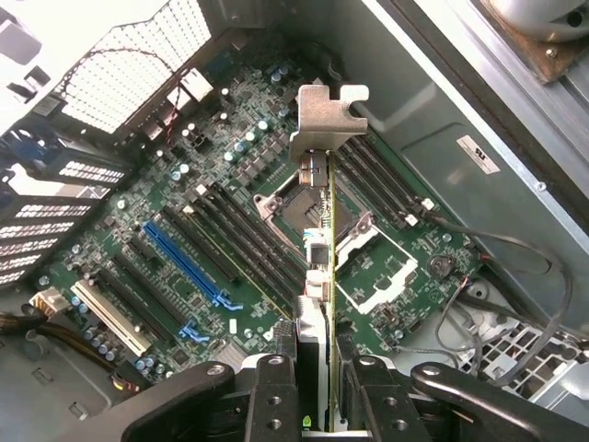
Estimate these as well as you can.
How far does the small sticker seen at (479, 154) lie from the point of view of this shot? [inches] About 8.9 in.
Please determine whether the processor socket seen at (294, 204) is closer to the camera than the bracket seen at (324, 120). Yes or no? No
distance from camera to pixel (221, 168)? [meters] Approximately 0.327 m.
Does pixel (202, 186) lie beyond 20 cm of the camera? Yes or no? Yes
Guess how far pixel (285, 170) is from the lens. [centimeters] The camera is 32.9 cm from pixel (285, 170).
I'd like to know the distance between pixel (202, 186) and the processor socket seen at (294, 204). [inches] They're about 3.2 in apart.
